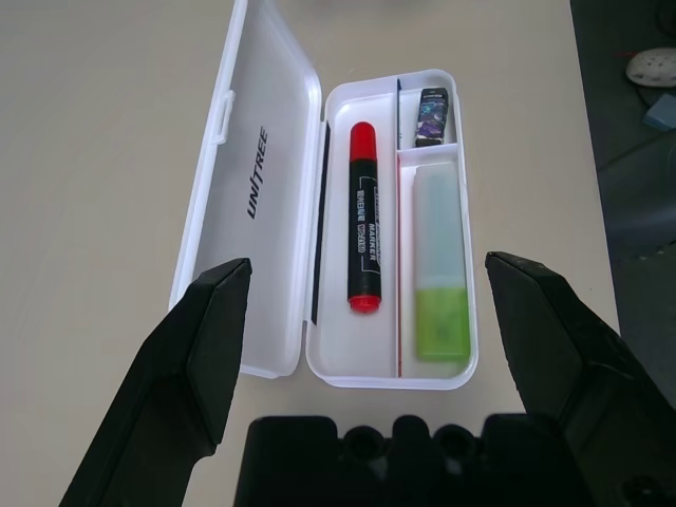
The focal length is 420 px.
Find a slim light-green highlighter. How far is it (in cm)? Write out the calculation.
Location: (442, 306)
Opposite edges: (415, 264), (463, 262)
Apparent size = √((463 - 415)² + (264 - 262)²) = 48 px
Actual size ≈ 2.6 cm
Distance = focal length × actual size / apparent size = 420 × 2.6 / 48 = 22.8 cm
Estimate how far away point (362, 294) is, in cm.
21.9
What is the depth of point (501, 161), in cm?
24.7
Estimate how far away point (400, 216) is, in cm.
24.5
